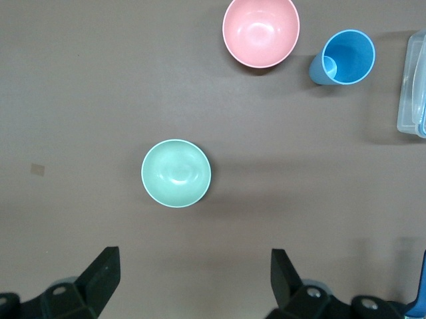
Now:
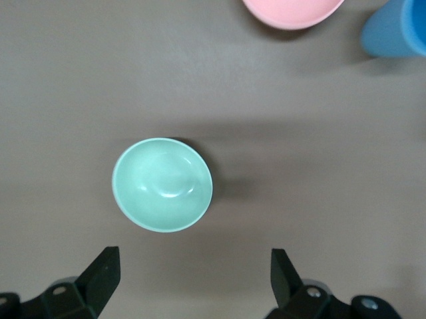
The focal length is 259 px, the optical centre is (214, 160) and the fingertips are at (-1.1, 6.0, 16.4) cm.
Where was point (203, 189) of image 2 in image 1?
[204, 177]
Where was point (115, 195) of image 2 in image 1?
[142, 180]
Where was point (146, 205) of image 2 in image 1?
[163, 189]
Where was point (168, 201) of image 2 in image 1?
[178, 185]
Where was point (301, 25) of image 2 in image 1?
[268, 65]
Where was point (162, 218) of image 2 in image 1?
[174, 198]
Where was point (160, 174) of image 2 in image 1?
[174, 167]
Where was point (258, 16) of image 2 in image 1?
[239, 60]
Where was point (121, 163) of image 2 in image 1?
[147, 158]
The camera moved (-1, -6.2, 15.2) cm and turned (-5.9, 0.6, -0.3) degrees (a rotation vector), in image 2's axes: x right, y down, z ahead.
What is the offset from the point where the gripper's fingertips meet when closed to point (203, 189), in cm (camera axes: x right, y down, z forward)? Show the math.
Match in image 1: (204, 177)
Lens distortion: small
Without the rotation = (204, 177) rotated by (5.9, -0.6, 0.3) degrees = (201, 150)
Disparity in y = 150 - 189 = -39 px
Pixels from centre = 150 - 160 = -10 px
Depth = (focal length * move down - pixels from centre * move ahead) / disparity = (259 * (-6.2) - (-10) * 15.2) / (-39) = (-1605.8 - (-152)) / (-39) = -1453.8 / (-39) = 37.3 cm
Right of the camera = (x - centre x) * depth / focal length = (203 - 214) * 37.3 / 259 = -1.6 cm
Down from the camera = (y - centre y) * depth / focal length = (189 - 160) * 37.3 / 259 = 4.2 cm
Offset = (right, down, depth) - fingertips = (-1.6, 4.2, 37.3) - (-1.1, 6.0, 16.4) = (-0.5, -1.8, 20.9) cm
Is that point where the fingertips would close? no
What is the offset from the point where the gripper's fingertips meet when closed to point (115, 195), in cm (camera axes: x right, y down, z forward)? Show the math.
Match in image 1: (142, 180)
Lens distortion: small
Without the rotation = (142, 180) rotated by (5.9, -0.6, 0.3) degrees = (139, 153)
Disparity in y = 153 - 195 = -42 px
Pixels from centre = 153 - 160 = -7 px
Depth = (focal length * move down - pixels from centre * move ahead) / disparity = (259 * (-6.2) - (-7) * 15.2) / (-42) = (-1605.8 - (-106.4)) / (-42) = -1499.4 / (-42) = 35.7 cm
Right of the camera ~ -13.8 cm
Down from the camera ~ 4.9 cm
Offset = (right, down, depth) - fingertips = (-13.8, 4.9, 35.7) - (-1.1, 6.0, 16.4) = (-12.7, -1.1, 19.3) cm
Is that point where the fingertips would close? no
